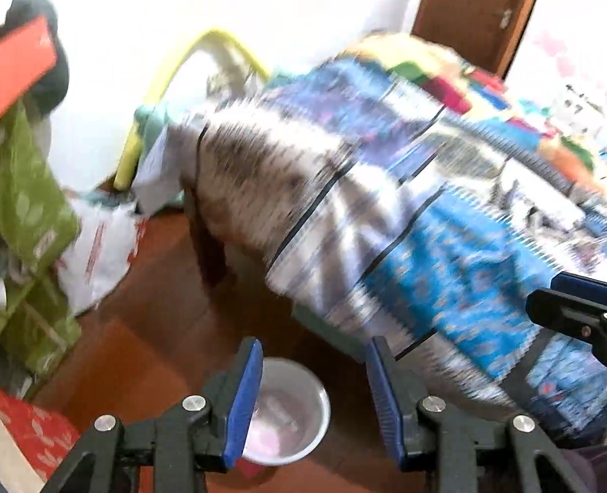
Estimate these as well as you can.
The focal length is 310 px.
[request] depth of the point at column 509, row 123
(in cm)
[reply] 64.6 cm
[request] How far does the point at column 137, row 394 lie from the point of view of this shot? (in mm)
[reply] 596 mm
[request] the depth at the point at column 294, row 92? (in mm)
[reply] 493 mm
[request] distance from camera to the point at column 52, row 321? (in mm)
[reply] 549 mm
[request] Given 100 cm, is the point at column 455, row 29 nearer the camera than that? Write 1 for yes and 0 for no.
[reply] 0
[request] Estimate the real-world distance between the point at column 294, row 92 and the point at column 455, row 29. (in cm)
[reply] 273.4 cm
